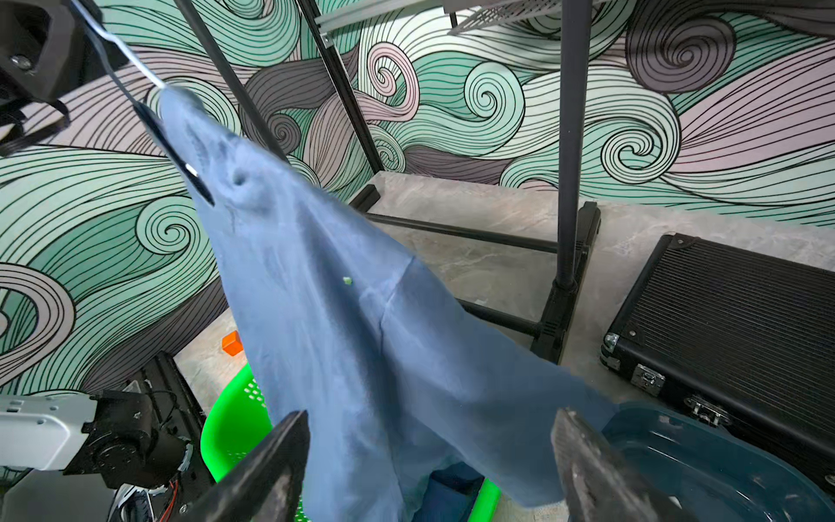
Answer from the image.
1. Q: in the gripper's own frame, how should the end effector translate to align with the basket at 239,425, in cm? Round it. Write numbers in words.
left: twenty-six centimetres; down: twenty-nine centimetres
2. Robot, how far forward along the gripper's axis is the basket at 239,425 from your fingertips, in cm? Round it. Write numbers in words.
twenty centimetres
